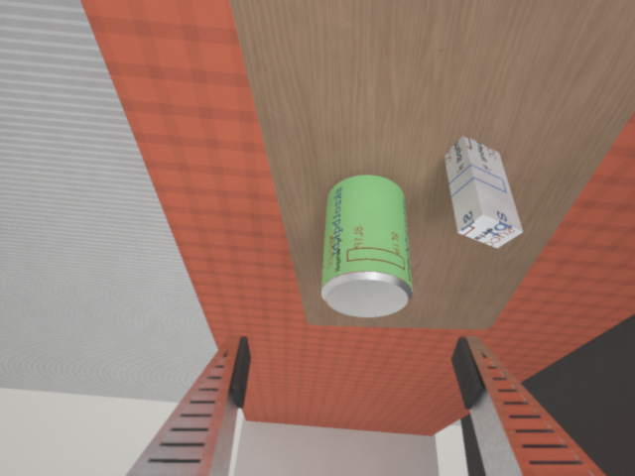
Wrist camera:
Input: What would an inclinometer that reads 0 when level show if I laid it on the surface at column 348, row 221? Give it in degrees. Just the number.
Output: 90
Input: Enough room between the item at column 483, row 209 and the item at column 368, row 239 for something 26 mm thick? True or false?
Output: True
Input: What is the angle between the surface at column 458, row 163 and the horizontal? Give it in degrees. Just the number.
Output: 90
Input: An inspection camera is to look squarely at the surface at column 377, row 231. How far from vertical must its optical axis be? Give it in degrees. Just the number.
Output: 90
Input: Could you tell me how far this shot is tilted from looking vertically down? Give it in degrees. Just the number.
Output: 54
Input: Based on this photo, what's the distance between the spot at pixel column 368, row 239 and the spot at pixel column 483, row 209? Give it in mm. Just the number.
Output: 86
